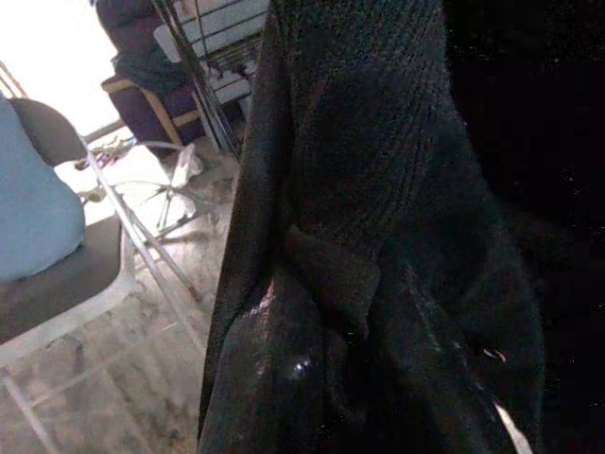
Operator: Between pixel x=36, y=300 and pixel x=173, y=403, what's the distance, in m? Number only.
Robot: 0.402
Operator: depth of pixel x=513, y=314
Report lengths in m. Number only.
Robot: 0.102
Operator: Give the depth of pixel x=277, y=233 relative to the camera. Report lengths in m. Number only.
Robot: 0.081
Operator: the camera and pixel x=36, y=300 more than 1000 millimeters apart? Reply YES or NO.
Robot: NO
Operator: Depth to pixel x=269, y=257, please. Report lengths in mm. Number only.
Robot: 79
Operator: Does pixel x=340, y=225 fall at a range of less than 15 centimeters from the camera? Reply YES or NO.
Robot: YES
